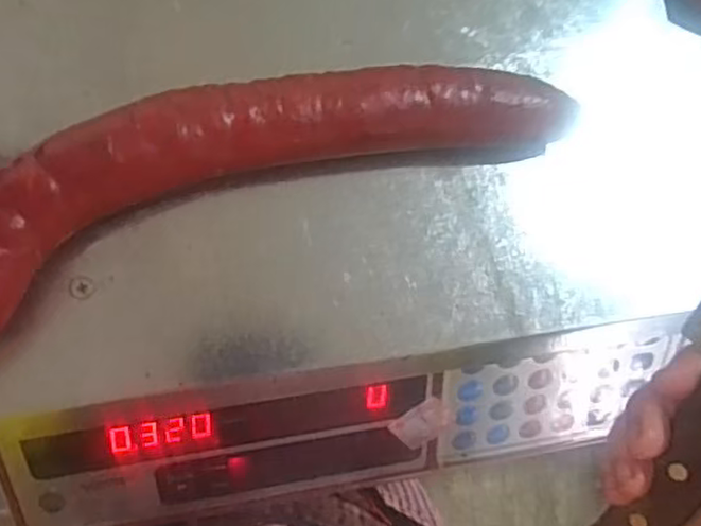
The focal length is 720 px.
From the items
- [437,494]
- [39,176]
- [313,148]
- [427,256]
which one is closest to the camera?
[39,176]

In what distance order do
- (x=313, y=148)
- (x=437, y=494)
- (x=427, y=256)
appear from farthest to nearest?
(x=437, y=494) > (x=427, y=256) > (x=313, y=148)

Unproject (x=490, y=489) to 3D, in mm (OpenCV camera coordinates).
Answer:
(253, 410, 1317)

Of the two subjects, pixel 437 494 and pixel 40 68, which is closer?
pixel 40 68

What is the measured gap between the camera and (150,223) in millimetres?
308

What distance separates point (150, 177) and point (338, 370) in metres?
0.116

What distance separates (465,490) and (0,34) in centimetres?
119.5

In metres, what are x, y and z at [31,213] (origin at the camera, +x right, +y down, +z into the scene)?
(-0.122, -0.019, 0.269)

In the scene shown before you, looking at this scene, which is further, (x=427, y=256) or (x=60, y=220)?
(x=427, y=256)

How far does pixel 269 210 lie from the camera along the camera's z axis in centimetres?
31.5

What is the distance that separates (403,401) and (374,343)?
5.5 cm

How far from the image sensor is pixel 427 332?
32.4 centimetres

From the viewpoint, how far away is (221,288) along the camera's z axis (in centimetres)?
31.0

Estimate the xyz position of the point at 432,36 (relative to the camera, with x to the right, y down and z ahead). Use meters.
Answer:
(0.038, -0.106, 0.340)

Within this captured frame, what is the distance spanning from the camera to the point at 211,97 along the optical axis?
288 millimetres

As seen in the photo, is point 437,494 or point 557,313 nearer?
point 557,313

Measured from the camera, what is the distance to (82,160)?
10.71 inches

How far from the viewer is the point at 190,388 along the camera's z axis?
1.000 feet

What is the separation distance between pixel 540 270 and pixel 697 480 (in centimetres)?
10.6

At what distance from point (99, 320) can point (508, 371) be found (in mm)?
201

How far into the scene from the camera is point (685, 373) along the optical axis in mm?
287

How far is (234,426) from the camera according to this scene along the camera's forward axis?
1.122 ft

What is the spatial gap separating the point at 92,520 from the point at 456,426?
7.57 inches
